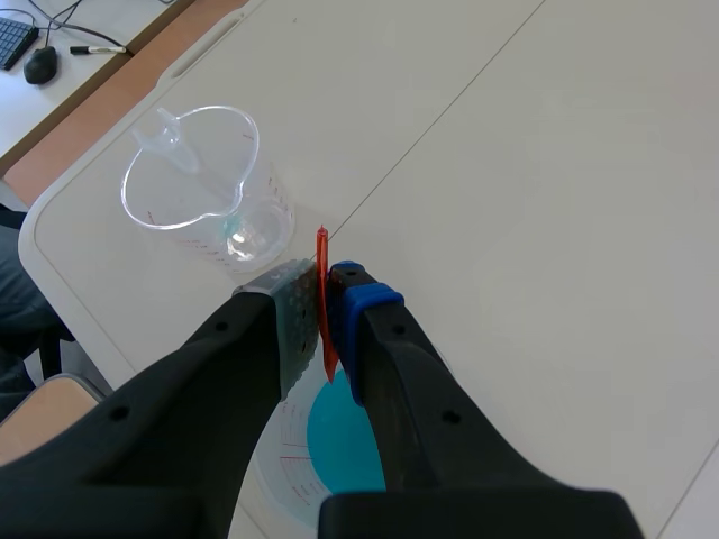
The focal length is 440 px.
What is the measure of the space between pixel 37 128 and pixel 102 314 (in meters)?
0.699

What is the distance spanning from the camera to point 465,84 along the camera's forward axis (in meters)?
0.353

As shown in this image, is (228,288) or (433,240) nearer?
(433,240)

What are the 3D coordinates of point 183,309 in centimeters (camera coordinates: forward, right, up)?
(33.0, -13.7, -3.2)

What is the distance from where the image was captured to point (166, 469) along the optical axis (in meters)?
0.065

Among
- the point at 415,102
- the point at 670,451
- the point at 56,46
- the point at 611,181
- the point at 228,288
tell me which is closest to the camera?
the point at 670,451

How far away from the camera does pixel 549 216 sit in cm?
29.3

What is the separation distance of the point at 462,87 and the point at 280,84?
0.166 metres

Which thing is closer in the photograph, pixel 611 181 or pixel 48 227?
pixel 611 181

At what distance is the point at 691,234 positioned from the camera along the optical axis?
0.880ft

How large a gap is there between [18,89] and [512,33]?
3.250 ft

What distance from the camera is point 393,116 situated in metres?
0.357

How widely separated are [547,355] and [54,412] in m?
0.609

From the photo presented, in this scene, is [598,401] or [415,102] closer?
[598,401]

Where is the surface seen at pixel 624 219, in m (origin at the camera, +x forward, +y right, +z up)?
(0.281, 0.167, 0.031)

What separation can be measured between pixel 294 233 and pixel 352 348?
0.238 meters

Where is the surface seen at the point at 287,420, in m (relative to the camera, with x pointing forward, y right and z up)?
(0.279, -0.050, -0.097)

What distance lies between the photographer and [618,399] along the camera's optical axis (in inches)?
9.54

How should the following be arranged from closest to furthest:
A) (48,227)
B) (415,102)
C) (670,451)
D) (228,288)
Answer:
1. (670,451)
2. (228,288)
3. (415,102)
4. (48,227)

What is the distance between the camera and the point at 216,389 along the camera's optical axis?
7.9cm

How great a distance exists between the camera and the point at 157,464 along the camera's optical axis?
6.3cm

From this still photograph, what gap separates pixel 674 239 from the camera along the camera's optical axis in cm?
26.9

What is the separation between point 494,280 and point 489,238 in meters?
0.030
